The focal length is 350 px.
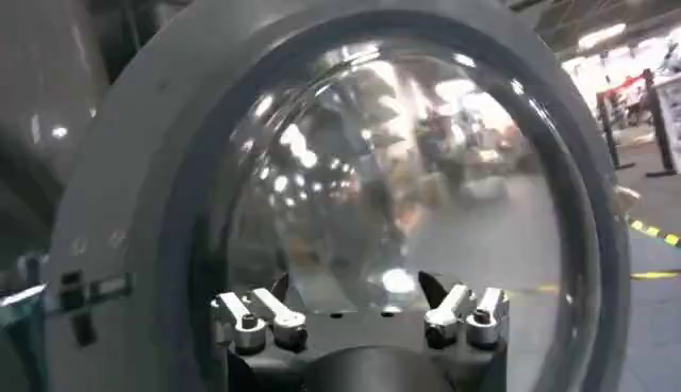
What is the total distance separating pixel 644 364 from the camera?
0.95 metres

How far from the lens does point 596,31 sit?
7269mm

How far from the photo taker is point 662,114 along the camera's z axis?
343.2 centimetres

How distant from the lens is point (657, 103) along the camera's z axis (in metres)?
3.45

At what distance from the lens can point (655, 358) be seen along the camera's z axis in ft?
3.16

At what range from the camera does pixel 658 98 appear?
3426mm

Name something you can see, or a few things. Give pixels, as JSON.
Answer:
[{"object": "dryer door", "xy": [128, 181]}]

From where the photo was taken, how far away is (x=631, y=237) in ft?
6.58
